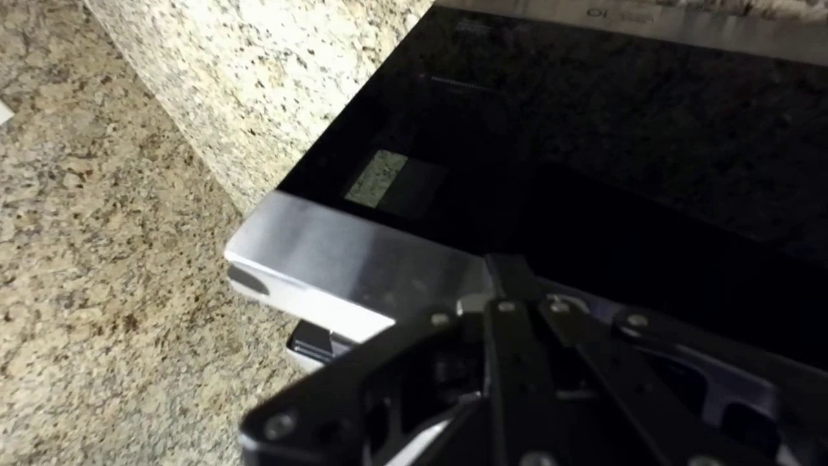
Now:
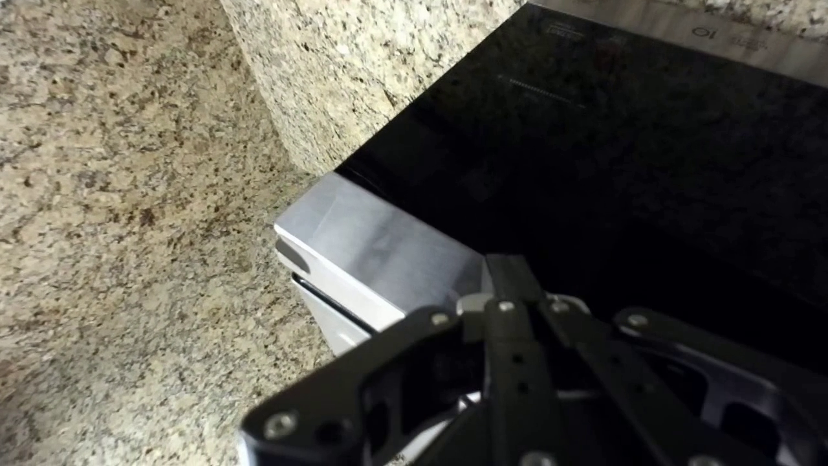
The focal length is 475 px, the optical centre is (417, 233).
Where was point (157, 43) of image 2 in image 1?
[110, 157]
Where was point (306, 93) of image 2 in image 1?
[261, 172]
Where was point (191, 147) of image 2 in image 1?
[160, 246]
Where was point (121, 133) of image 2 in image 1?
[91, 249]
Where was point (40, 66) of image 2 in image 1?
[3, 205]
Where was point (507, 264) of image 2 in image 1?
on the gripper
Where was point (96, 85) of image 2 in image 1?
[59, 210]
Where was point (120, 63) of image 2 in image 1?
[79, 185]
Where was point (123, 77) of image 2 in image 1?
[84, 196]
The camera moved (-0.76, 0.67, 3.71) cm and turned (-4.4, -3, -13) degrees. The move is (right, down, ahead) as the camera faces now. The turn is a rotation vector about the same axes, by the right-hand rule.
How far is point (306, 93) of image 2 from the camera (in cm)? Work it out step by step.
Match in image 1: (261, 172)
Lens distortion: small
With the camera's turn undone = (261, 172) rotated by (4.4, 3, 13) degrees = (307, 105)
Parallax in y = 105 - 93 = 12 px
Pixels from centre = 105 - 233 = -128 px
Depth = (focal length · move down - pixels from centre · move ahead) / parallax = (475 · 0.67 - (-128) · 3.71) / 12 = (318.25 - (-474.88)) / 12 = 793.13 / 12 = 66.1 cm
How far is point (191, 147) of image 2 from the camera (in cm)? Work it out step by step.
Match in image 1: (160, 246)
Lens distortion: small
With the camera's turn undone = (160, 246) rotated by (4.4, 3, 13) degrees = (197, 156)
Parallax in y = 156 - 147 = 9 px, too small to triangulate
Depth ≈ 68.6 cm
